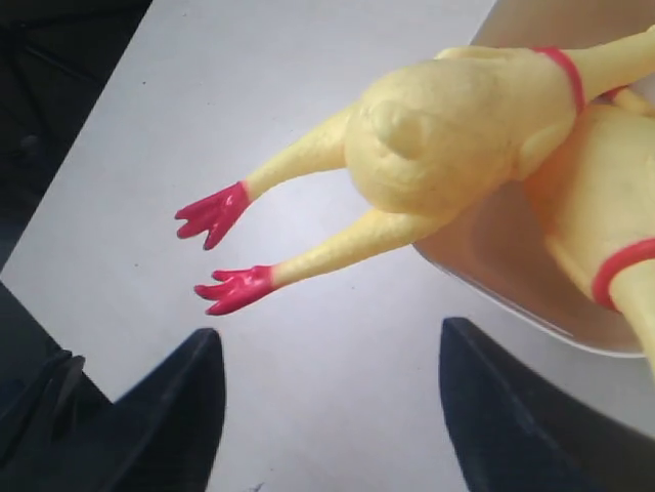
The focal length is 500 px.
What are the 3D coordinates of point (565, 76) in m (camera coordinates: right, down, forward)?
(0.122, -0.076, 0.259)

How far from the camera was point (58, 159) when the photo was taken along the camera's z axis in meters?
1.76

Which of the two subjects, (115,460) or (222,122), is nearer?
(115,460)

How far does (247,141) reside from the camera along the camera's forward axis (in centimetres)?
54.0

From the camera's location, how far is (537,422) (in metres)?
0.07

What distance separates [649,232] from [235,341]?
36.7 centimetres

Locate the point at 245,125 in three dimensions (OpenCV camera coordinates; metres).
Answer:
(-0.088, -0.108, 0.547)

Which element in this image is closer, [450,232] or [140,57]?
[450,232]

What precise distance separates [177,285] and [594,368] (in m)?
0.39

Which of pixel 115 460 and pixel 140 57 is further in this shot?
pixel 140 57

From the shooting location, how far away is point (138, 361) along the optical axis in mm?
541

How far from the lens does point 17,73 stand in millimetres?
1463

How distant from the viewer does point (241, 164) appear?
21.18 inches

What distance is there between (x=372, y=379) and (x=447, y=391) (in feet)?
1.11

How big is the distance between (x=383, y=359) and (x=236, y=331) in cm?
15.2

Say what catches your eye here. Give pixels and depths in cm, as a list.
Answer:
- chicken [450, 144]: 22.9 cm

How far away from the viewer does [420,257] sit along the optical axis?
43.0 centimetres

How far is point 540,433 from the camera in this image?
0.07m
